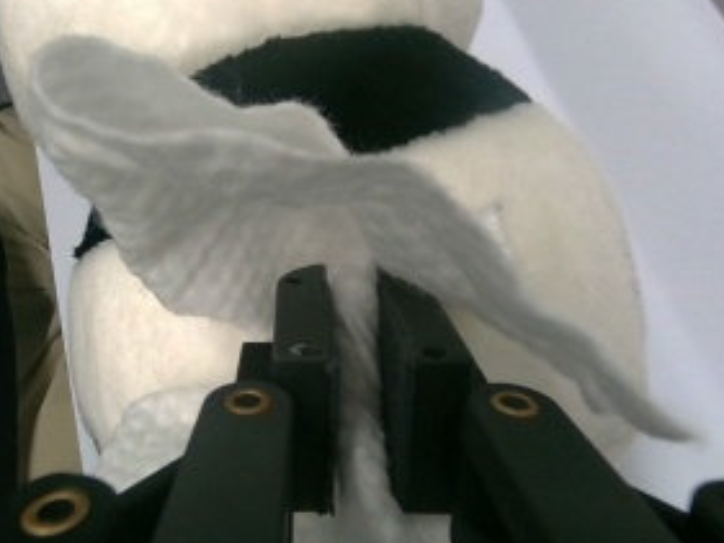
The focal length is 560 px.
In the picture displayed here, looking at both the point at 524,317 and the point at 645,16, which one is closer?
the point at 524,317

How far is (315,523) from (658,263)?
7.76 inches

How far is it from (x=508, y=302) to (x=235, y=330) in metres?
0.051

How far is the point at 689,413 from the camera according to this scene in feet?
0.694

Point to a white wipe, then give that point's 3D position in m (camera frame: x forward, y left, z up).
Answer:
(261, 204), at (0.105, 0.019, 0.013)

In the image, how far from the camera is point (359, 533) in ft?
0.257

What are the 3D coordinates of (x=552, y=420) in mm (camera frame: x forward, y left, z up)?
(69, -22, -18)

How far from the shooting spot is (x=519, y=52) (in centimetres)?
26.8

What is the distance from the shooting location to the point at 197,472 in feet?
0.187

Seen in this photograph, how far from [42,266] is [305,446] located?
0.353 meters

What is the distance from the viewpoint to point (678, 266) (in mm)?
231

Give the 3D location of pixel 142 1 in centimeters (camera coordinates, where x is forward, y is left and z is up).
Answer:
(14.0, 5.7, 7.1)

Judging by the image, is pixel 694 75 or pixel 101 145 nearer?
pixel 101 145

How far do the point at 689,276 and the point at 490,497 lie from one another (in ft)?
0.650

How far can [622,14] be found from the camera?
274 millimetres

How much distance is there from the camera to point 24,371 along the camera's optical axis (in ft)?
1.066

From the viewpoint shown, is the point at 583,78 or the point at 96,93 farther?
the point at 583,78

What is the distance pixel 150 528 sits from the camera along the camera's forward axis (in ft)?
0.196
